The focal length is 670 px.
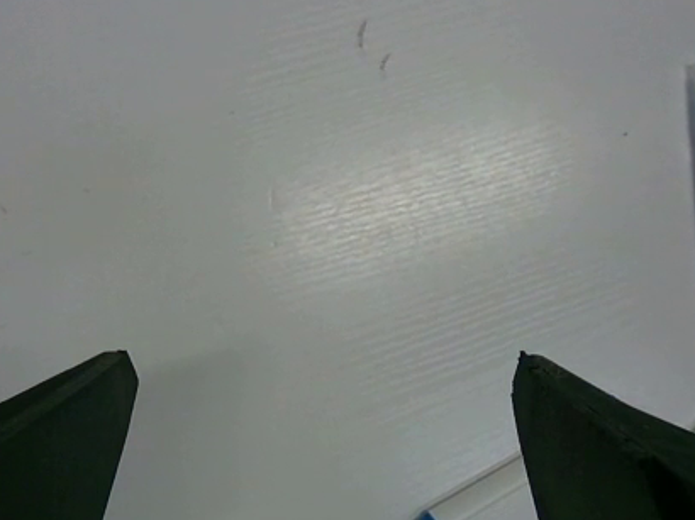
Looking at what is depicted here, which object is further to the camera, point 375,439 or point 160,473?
point 375,439

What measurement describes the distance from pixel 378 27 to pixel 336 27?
0.068 feet

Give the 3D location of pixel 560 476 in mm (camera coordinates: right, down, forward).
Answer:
(38, 38, 116)

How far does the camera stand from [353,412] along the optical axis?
12.29 inches

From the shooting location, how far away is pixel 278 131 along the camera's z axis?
30.5cm

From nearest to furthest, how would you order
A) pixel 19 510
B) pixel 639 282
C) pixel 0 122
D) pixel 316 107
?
pixel 19 510, pixel 0 122, pixel 316 107, pixel 639 282

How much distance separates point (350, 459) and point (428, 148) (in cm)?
15.4

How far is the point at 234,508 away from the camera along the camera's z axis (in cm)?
29.6

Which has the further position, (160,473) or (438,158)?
(438,158)

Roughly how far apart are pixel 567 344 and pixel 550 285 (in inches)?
1.28

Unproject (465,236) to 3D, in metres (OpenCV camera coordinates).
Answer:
(0.058, -0.011, 0.329)

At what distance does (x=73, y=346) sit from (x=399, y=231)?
0.15m

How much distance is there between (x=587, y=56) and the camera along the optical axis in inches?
13.74

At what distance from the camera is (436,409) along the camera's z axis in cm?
32.3

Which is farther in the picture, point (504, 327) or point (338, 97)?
point (504, 327)

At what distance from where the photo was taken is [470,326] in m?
0.33

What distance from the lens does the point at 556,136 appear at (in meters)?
0.34

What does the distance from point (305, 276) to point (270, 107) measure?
7.9cm

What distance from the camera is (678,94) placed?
36.4cm

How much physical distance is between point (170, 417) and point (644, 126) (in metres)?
0.28

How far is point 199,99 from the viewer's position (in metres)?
0.30

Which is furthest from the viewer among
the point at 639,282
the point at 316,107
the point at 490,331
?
the point at 639,282

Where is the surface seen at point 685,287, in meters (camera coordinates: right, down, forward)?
(0.186, 0.015, 0.364)
